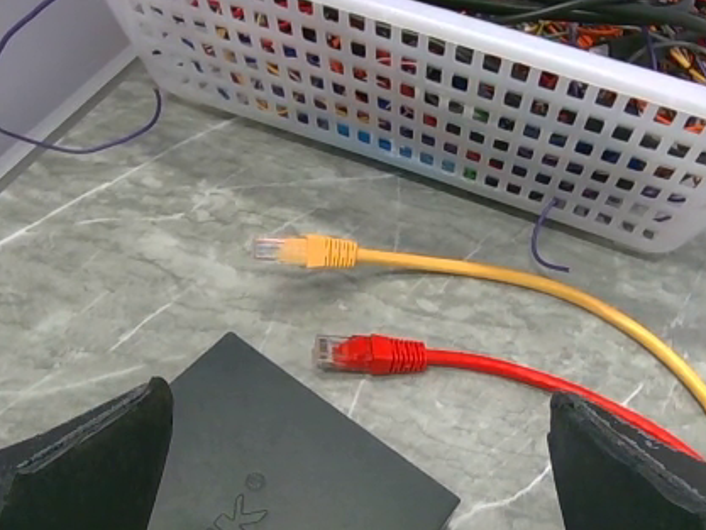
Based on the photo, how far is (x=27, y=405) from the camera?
0.240 m

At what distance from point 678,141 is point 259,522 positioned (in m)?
0.192

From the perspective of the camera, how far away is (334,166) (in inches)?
13.11

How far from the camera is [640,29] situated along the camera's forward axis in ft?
0.854

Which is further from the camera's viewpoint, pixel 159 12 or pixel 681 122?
pixel 159 12

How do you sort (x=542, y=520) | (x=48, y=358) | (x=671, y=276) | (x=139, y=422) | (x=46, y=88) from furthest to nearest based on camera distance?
1. (x=46, y=88)
2. (x=671, y=276)
3. (x=48, y=358)
4. (x=542, y=520)
5. (x=139, y=422)

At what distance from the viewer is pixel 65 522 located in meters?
0.100

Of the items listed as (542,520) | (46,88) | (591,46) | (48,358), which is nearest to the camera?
(542,520)

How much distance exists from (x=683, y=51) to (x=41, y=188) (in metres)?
0.288

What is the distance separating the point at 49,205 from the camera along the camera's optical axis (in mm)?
305

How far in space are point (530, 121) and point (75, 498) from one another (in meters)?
0.210

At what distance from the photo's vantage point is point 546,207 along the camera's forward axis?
0.300 meters

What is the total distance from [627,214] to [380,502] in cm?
16.5

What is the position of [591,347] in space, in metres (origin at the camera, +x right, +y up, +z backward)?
(0.100, -0.035, -0.271)

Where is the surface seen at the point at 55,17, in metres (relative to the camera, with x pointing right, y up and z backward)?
(-0.154, 0.128, -0.362)

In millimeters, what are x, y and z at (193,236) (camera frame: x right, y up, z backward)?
(-70, 12, -298)

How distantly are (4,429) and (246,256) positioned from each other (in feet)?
0.375

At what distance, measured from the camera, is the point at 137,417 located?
0.426ft

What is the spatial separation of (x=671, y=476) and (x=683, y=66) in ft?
0.781

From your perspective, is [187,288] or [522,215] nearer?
[187,288]

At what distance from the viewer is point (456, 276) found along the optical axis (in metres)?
0.292

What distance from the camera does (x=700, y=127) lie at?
0.228 m

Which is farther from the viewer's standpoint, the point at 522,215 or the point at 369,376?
the point at 522,215
